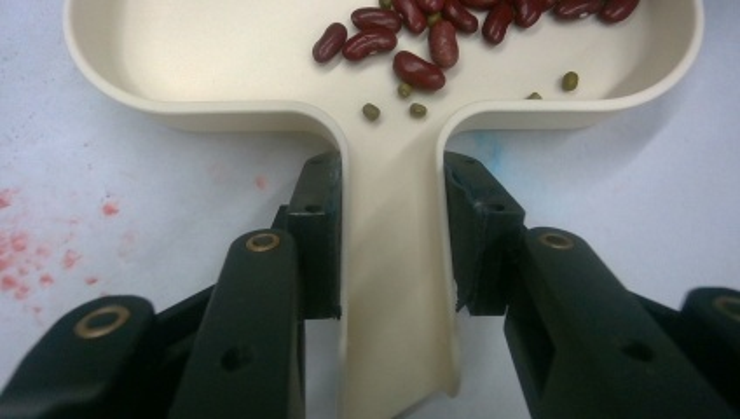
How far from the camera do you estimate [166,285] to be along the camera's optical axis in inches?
4.29

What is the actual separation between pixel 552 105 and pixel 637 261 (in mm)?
56

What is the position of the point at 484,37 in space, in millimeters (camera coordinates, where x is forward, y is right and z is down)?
(116, 35, -53)

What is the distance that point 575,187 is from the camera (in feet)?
0.375

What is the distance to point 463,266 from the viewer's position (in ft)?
0.271

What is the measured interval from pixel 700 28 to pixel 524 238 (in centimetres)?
8.3

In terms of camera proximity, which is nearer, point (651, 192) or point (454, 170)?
point (454, 170)

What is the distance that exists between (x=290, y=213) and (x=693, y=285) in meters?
0.117

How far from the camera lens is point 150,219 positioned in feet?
0.370

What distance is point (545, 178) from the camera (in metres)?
0.115

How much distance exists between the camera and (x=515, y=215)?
7.2cm

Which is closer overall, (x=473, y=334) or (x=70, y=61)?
(x=473, y=334)

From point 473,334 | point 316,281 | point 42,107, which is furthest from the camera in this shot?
point 42,107

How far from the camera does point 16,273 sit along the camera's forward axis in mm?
110

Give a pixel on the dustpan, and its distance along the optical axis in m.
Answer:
(393, 262), 0.103 m

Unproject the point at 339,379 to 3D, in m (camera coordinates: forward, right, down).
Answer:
(0.092, -0.007, 0.041)

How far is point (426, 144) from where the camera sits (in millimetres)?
108

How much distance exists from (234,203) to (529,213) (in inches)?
3.47
